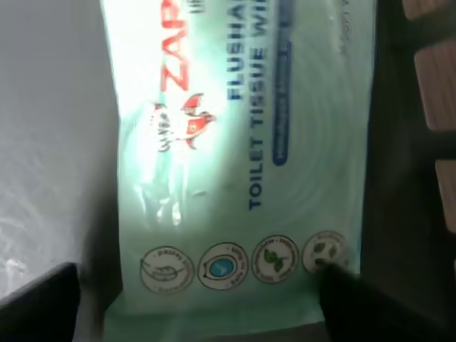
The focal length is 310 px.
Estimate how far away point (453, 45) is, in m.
0.09
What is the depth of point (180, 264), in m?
0.08
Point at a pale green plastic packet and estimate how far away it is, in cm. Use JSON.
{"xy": [243, 72], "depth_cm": 7.7}
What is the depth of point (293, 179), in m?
0.09
